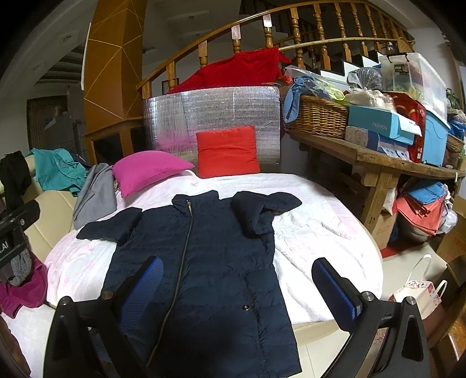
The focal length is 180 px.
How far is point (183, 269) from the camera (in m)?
0.402
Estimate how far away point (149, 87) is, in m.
1.057
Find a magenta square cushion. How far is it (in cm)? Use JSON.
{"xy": [139, 169], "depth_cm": 76.3}
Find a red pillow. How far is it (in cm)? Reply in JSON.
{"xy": [225, 152], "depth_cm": 113.6}
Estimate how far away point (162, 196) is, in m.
0.830
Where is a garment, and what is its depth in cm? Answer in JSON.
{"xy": [215, 318], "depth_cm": 29.6}
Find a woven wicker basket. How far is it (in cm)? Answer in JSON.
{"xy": [322, 117], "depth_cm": 72.7}
